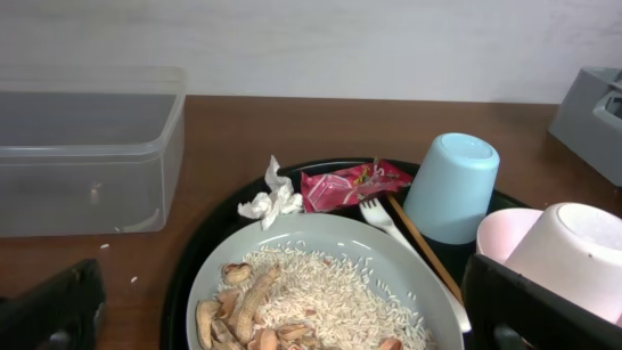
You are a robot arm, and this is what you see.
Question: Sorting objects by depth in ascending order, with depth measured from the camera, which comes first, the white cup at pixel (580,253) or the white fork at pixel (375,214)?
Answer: The white cup

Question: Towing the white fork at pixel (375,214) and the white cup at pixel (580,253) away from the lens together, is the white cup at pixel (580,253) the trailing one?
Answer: Yes

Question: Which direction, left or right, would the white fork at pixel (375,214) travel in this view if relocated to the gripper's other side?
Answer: Left

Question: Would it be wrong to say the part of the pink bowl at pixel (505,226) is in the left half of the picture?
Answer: Yes

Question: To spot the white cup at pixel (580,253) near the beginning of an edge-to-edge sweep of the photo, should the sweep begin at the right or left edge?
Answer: Right

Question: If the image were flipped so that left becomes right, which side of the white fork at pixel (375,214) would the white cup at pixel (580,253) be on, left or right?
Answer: Left

